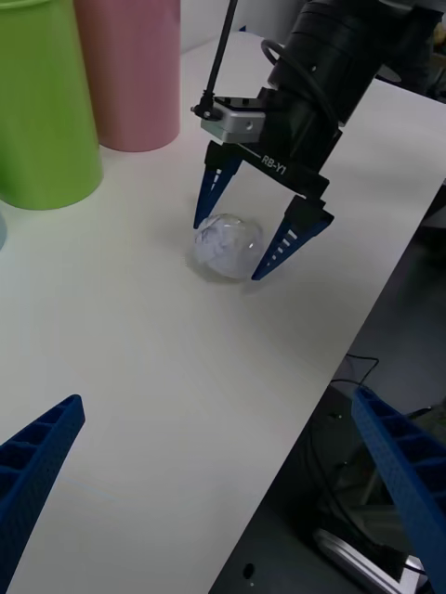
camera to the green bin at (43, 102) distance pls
14.8 inches

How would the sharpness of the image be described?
Slightly soft and blurry

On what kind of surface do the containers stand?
The containers stand on a smooth white tabletop.

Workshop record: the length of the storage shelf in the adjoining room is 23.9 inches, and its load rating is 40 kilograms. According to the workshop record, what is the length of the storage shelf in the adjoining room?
23.9 inches

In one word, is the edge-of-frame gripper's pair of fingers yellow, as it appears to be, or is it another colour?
Blue

